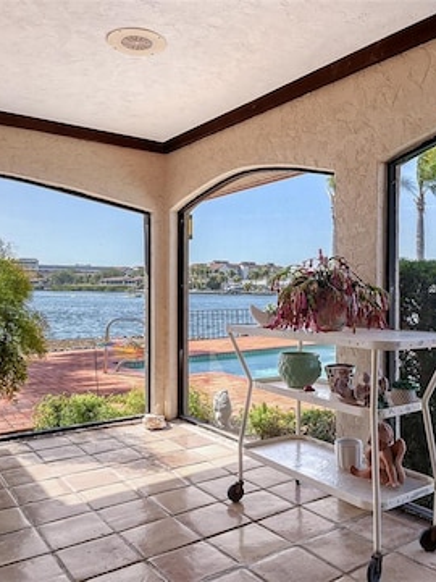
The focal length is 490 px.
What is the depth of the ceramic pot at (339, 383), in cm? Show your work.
Edges: (342, 363), (342, 401)
Physical size ~ 18.6 cm
Size in pixels = 401 - 363 = 38 px
Depth = focal length * physical size / size in pixels = 490 * 18.6 / 38 = 239.8 cm
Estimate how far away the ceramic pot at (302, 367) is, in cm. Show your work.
Edges: (278, 370), (321, 370)
Physical size ~ 22.7 cm
Size in pixels = 321 - 278 = 43 px
Depth = focal length * physical size / size in pixels = 490 * 22.7 / 43 = 258.7 cm
